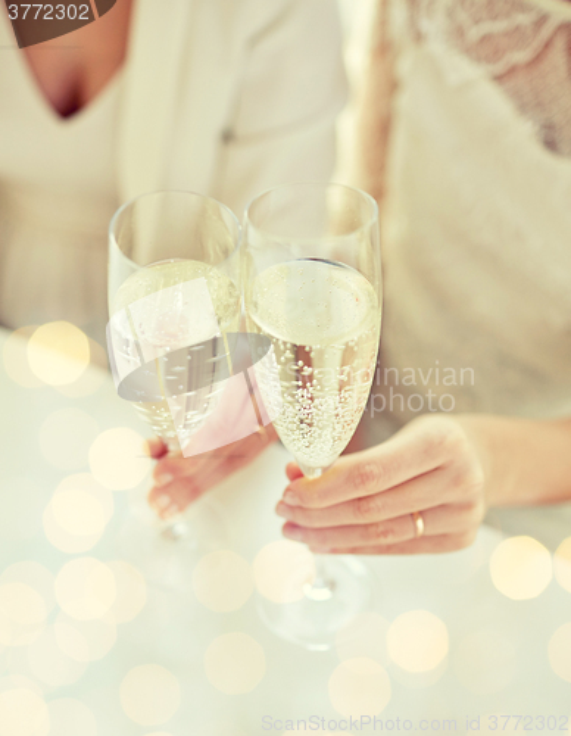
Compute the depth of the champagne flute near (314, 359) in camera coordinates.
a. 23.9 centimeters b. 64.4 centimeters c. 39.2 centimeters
c
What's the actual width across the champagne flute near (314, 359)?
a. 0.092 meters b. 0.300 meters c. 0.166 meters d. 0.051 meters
d
